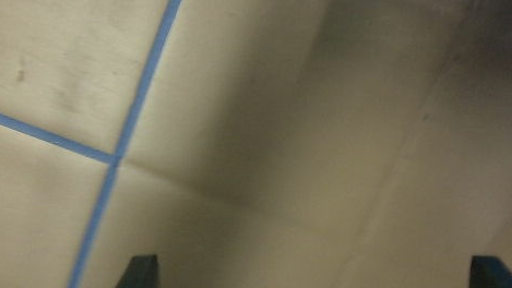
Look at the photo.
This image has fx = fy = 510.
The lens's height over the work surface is 43.9 centimetres.
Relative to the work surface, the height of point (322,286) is 0.0 centimetres.
